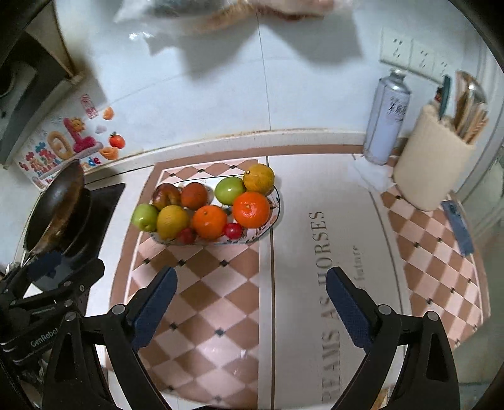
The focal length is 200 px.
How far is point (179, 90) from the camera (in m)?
0.352
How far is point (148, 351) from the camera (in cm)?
24.2
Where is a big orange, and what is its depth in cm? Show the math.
Position in the image: (251, 207)
Opposite edges: (232, 210), (269, 210)
Size in pixels = 269 - 232 = 37 px
Physical size: about 6.1 cm
Depth = focal length * physical size / size in pixels = 200 * 6.1 / 37 = 33.0 cm
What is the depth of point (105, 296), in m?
0.307
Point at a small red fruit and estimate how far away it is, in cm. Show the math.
Position in the image: (233, 231)
Opposite edges: (223, 231), (242, 231)
Size in pixels = 242 - 223 = 19 px
Physical size: about 3.2 cm
Depth = focal length * physical size / size in pixels = 200 * 3.2 / 19 = 33.7 cm
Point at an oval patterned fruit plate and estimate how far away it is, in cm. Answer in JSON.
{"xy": [251, 235], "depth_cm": 32.9}
